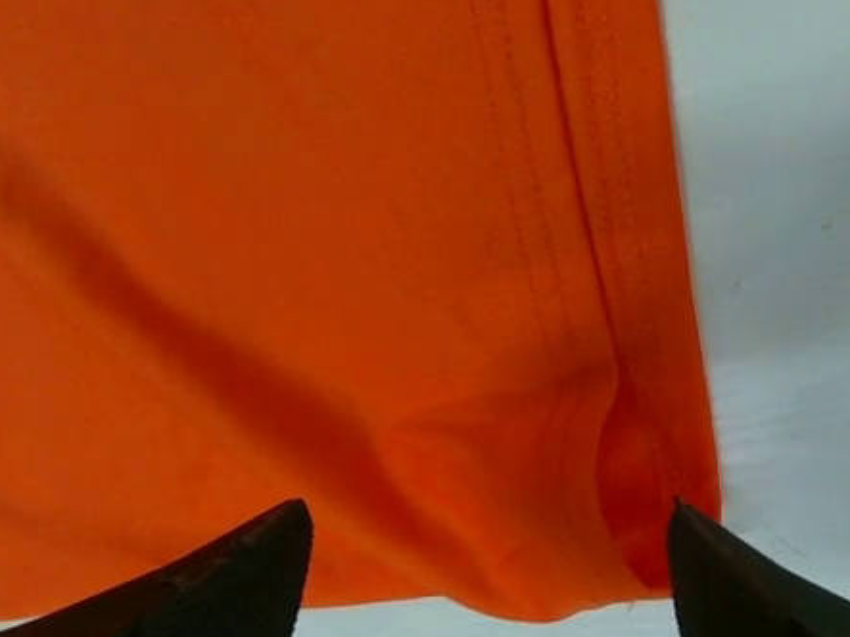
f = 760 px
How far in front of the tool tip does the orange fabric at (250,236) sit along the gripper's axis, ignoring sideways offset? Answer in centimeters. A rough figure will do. ~8 centimeters
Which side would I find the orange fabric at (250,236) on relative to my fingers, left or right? Left
